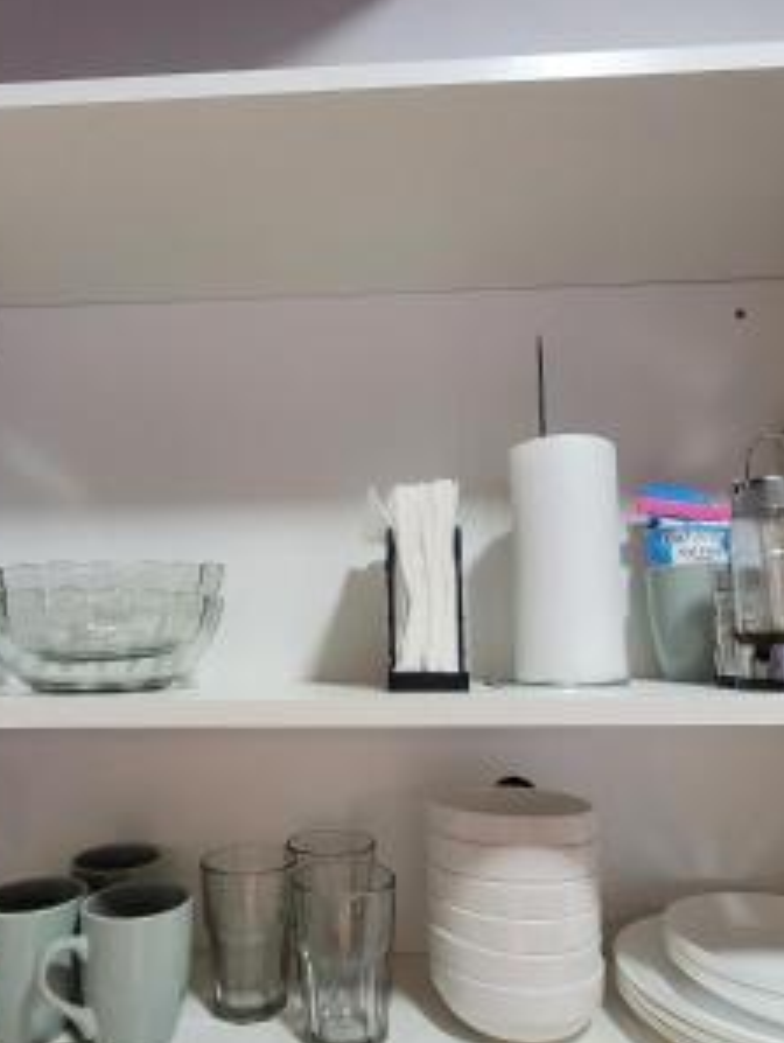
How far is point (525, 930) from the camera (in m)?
0.563
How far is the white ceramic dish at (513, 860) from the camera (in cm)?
57.3
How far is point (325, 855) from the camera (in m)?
0.682
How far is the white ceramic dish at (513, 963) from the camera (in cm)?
56.2
